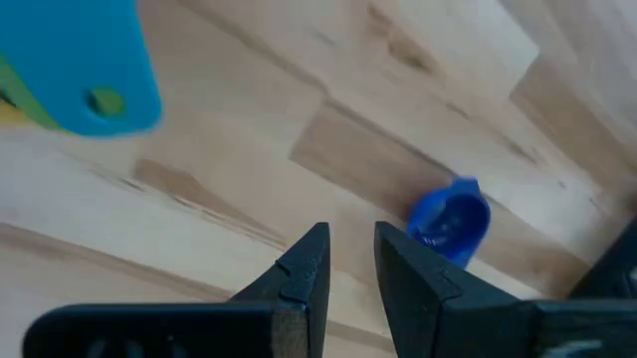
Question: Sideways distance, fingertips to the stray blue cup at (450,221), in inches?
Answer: Best guess: 2.8in to the right.

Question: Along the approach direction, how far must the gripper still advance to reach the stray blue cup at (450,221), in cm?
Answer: Approximately 9.6cm.

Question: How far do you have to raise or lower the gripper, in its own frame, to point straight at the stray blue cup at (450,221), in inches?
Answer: Move 1.8in down.

